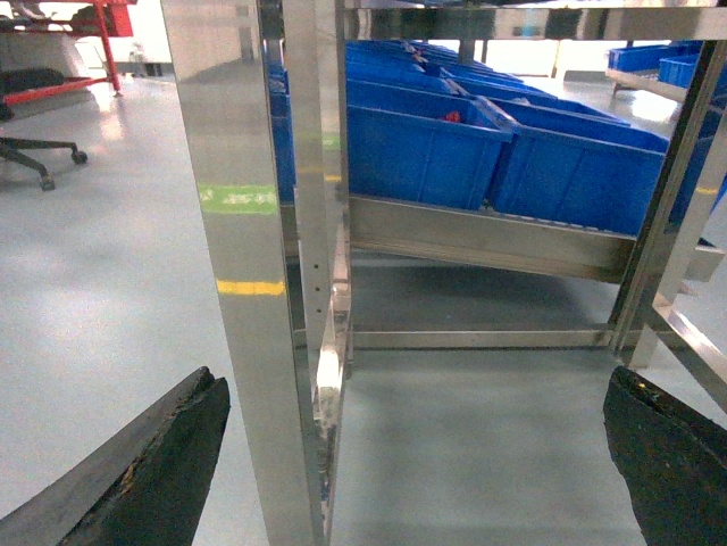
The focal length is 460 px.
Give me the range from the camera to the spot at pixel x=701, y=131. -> 698 mm
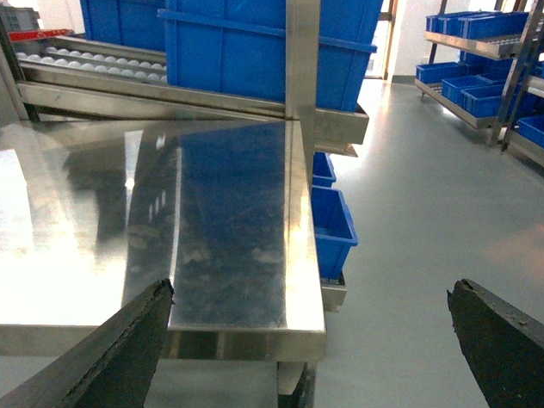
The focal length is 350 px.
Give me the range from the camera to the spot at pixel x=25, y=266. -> 330 mm
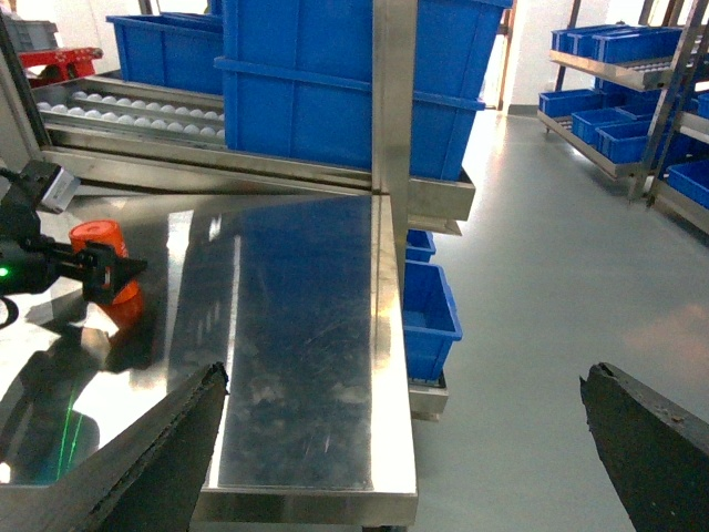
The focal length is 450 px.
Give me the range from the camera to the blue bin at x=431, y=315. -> 1314 mm
